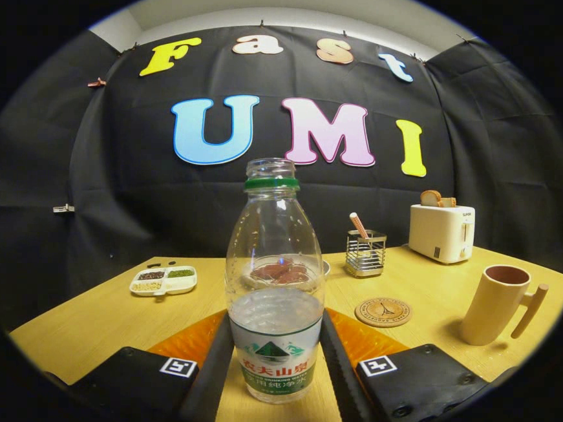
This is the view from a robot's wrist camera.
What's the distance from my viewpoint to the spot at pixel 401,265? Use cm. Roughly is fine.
46
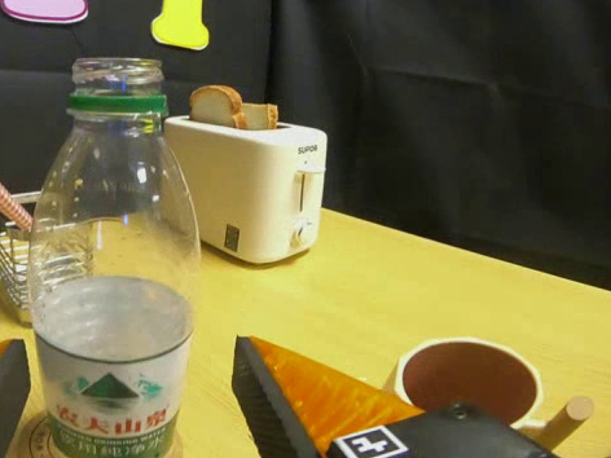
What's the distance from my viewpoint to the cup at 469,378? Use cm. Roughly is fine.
19
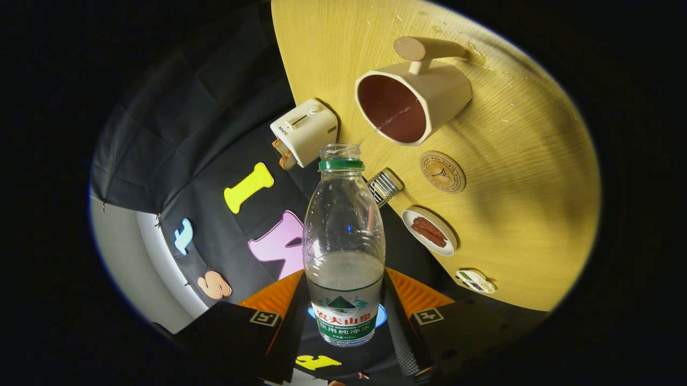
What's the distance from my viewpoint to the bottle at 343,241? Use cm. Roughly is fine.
10
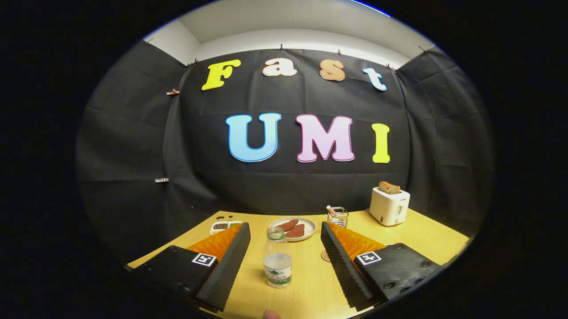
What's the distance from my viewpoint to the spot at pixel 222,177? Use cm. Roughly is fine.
75
